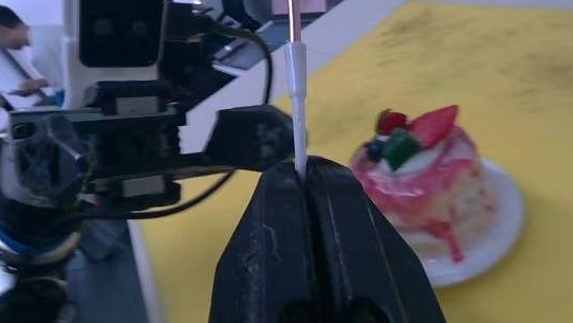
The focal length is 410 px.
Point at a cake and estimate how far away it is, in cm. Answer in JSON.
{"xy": [425, 167], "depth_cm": 24.1}
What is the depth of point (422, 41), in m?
0.52
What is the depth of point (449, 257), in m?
0.25
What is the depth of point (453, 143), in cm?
24.6
